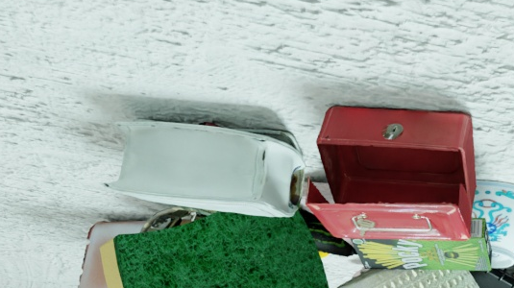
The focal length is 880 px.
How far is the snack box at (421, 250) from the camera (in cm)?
98.7
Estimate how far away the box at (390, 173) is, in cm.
91.0
